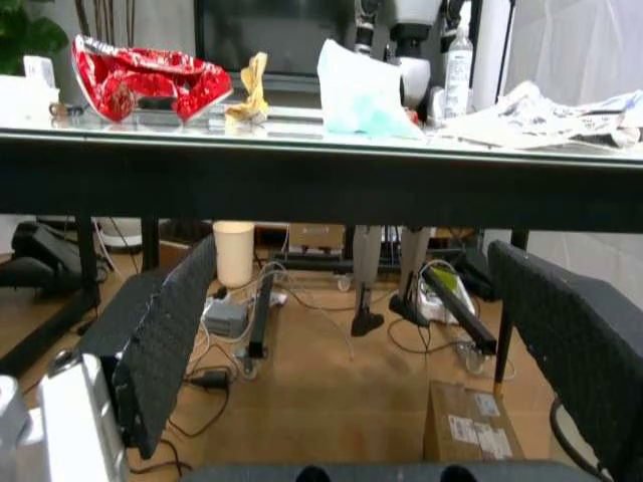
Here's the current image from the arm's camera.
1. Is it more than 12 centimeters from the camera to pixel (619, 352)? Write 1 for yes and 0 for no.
0
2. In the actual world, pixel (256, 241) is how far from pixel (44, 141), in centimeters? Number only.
225.1
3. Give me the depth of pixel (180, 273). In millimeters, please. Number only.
95
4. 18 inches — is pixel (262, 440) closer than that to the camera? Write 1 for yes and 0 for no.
0
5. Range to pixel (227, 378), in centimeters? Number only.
126.1
